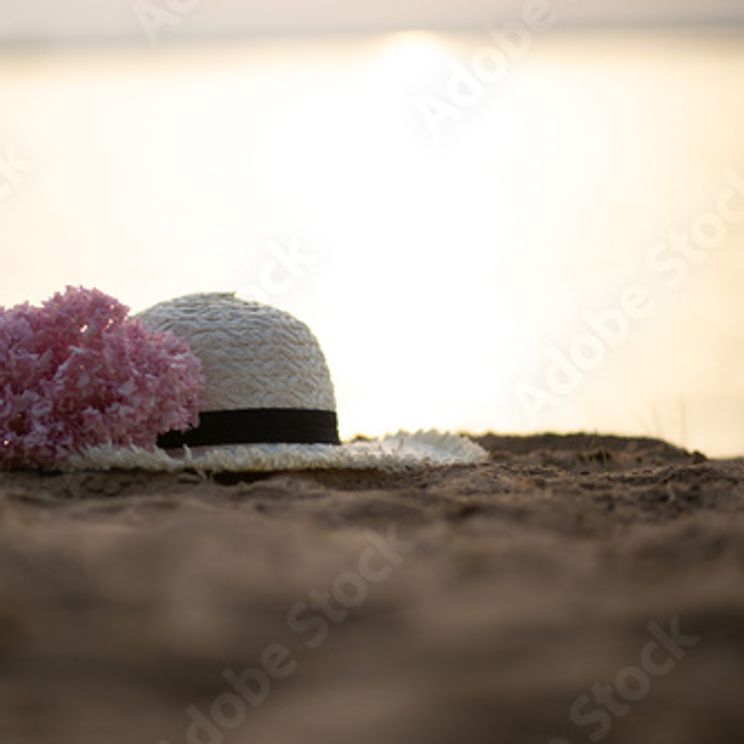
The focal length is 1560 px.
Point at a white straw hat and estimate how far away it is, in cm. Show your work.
Position in the image: (263, 402)
Edge pixels: (139, 317), (482, 459)
Size in the image = √((482 - 139)² + (459 - 317)²) = 371 px
True size ≈ 30.1 cm
Depth = focal length · true size / size in the image = 1560 · 30.1 / 371 = 126.6 cm
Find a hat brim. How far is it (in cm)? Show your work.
Position in the image: (288, 457)
Edge pixels: (61, 466), (484, 453)
Size in the image = √((484 - 61)² + (466 - 453)²) = 423 px
True size ≈ 33.3 cm
Depth = focal length · true size / size in the image = 1560 · 33.3 / 423 = 122.8 cm
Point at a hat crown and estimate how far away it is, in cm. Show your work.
Position in the image: (248, 353)
Edge pixels: (154, 306), (335, 397)
Size in the image = √((335 - 154)² + (397 - 306)²) = 203 px
True size ≈ 16.5 cm
Depth = focal length · true size / size in the image = 1560 · 16.5 / 203 = 126.8 cm
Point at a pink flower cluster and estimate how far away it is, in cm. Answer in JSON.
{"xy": [16, 386], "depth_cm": 119.3}
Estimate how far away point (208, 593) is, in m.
0.786
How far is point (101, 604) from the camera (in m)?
0.776
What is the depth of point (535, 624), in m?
0.762
